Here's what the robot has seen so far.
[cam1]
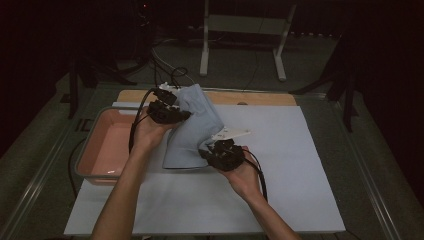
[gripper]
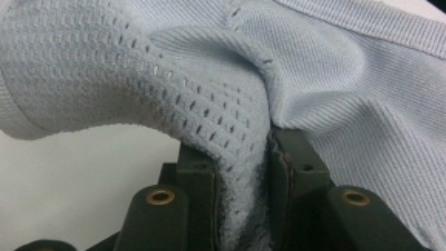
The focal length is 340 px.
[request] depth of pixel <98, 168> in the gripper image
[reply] 0.281 m
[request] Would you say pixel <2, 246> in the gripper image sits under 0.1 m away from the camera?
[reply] no
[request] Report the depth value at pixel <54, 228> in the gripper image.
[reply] 0.251 m
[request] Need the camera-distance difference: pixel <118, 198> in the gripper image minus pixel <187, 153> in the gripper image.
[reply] 0.182 m
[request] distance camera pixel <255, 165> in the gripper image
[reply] 0.094 m
